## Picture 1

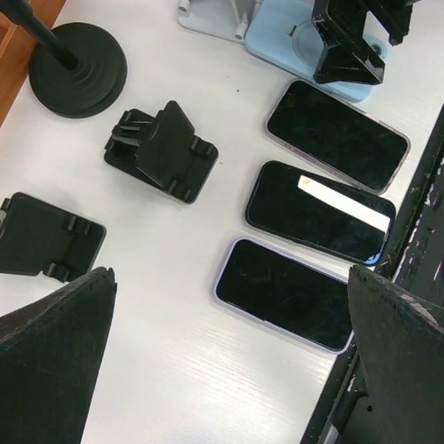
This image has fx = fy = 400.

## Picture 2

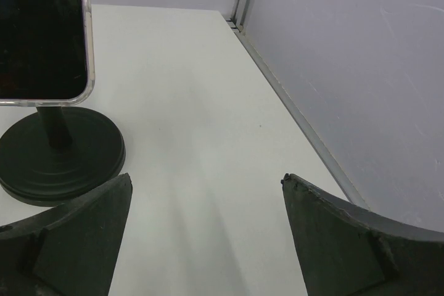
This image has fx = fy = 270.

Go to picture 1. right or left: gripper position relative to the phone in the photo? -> Left.
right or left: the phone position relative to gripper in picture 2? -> Left.
